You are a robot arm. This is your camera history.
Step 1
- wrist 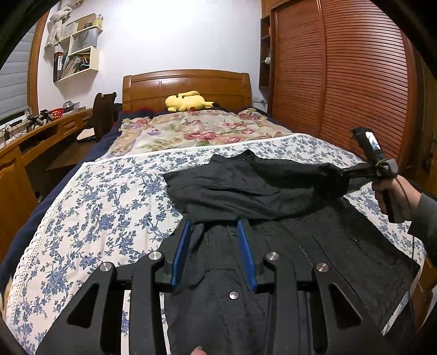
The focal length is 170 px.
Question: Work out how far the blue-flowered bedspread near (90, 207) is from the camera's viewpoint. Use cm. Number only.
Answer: 37.3

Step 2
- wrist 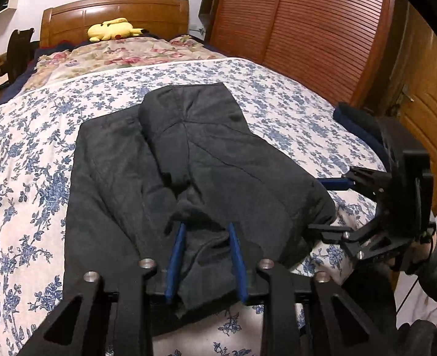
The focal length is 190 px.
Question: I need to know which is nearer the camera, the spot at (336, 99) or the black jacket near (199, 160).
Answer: black jacket near (199, 160)

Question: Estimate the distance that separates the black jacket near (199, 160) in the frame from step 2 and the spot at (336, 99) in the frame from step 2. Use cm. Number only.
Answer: 98.5

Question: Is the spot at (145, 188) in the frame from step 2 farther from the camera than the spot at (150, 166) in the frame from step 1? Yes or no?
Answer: No.

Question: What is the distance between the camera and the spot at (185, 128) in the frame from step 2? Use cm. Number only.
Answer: 19.2

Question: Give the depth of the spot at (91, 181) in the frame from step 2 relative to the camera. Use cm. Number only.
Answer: 17.6

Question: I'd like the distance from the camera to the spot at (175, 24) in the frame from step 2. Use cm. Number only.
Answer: 137.6

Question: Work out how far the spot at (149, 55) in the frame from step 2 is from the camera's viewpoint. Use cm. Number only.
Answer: 88.0

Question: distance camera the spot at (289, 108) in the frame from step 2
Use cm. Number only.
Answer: 61.5

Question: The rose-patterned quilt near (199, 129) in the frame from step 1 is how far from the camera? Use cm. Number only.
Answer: 115.1

